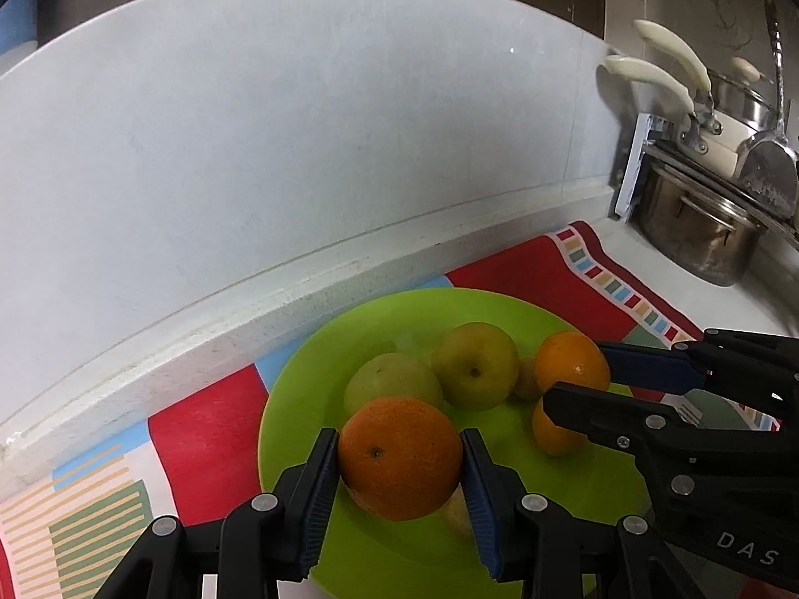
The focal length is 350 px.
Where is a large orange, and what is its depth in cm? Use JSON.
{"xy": [401, 450], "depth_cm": 9.6}
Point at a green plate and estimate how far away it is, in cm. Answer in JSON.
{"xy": [410, 576], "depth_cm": 13.0}
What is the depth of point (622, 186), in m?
0.355
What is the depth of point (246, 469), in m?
0.175
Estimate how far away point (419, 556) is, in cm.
14.0
